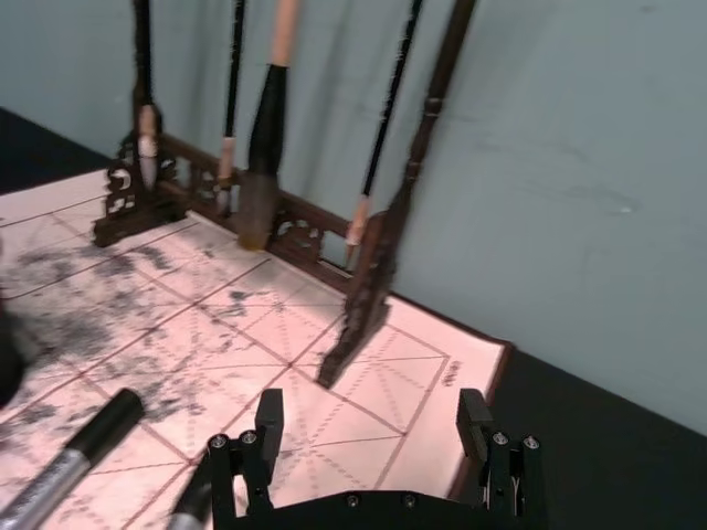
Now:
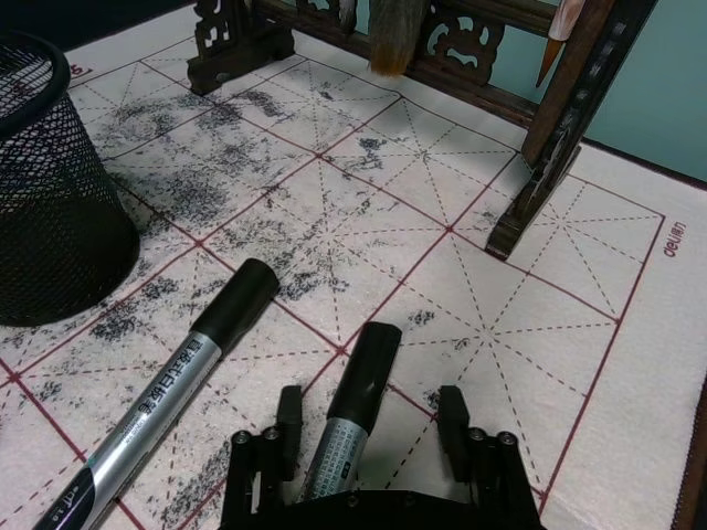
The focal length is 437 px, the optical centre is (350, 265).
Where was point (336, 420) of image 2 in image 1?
[177, 515]
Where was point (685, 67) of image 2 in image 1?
[454, 256]
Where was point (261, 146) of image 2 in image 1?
[148, 293]
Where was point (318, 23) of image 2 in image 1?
[203, 207]
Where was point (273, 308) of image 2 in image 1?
[139, 429]
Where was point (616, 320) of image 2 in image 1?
[403, 434]
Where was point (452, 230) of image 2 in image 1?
[293, 365]
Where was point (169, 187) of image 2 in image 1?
[60, 325]
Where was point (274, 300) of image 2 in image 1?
[140, 423]
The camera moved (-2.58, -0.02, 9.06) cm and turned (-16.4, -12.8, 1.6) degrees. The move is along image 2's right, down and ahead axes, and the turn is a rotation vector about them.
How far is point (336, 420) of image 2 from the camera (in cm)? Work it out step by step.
In image 1: (177, 515)
Lens distortion: small
Without the rotation = (177, 515) rotated by (16.4, 12.8, -1.6) degrees = (299, 363)
Shift in y = 363 - 420 = -57 px
Pixels from centre = 363 - 265 = 98 px
Depth = (focal length × move down - pixels from centre × move ahead) / shift = (437 × (-0.02) - 98 × 9.06) / (-57) = (-8.74 - 887.88) / (-57) = -896.62 / (-57) = 15.7 cm
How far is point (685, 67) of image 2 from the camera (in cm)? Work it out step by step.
In image 1: (454, 256)
Lens distortion: small
Without the rotation = (454, 256) rotated by (16.4, 12.8, -1.6) degrees = (572, 114)
Shift in x = 572 - 685 = -113 px
Pixels from centre = 572 - 350 = 222 px
Depth = (focal length × move right - pixels from centre × move ahead) / shift = (437 × (-2.58) - 222 × 9.06) / (-113) = (-1127.46 - 2011.32) / (-113) = -3138.78 / (-113) = 27.8 cm
